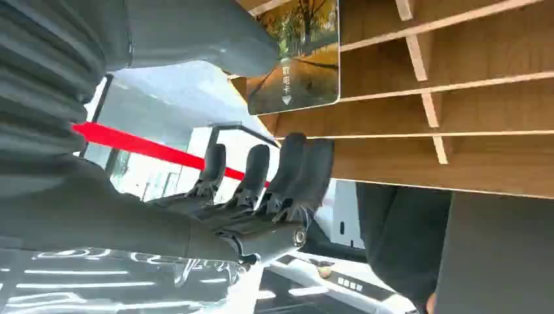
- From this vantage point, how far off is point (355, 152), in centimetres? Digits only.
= 15.1
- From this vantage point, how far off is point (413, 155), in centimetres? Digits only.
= 13.1
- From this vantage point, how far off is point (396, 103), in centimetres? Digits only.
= 12.3
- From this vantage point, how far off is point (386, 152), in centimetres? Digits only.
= 14.0
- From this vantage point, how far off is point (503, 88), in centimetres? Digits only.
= 9.9
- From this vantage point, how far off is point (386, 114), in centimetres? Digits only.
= 12.4
